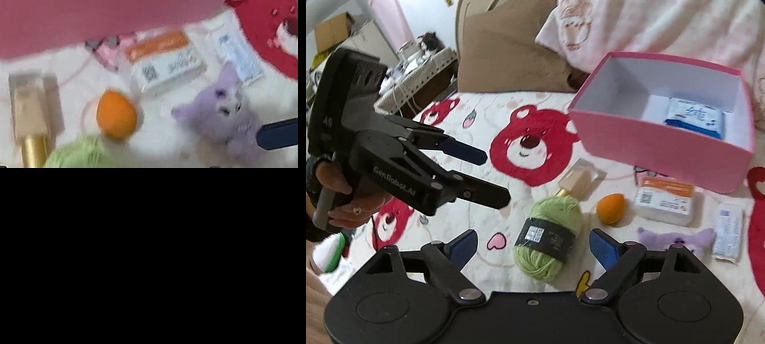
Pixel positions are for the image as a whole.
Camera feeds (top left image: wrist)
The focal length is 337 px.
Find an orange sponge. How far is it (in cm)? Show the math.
Position in the image: (115, 107)
Edge pixels: (99, 100), (132, 133)
Apparent size = √((132 - 99)² + (133 - 100)²) = 47 px
True size ≈ 4.5 cm
Distance from the camera = focal length · true size / apparent size = 337 · 4.5 / 47 = 32.3 cm
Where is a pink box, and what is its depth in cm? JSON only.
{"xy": [102, 12], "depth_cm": 31.8}
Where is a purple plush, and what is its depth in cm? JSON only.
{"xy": [223, 116], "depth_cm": 33.7}
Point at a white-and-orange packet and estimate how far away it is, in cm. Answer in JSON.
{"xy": [165, 62], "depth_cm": 35.2}
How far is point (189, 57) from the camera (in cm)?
36.2
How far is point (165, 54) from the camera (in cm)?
35.7
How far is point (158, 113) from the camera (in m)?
0.36
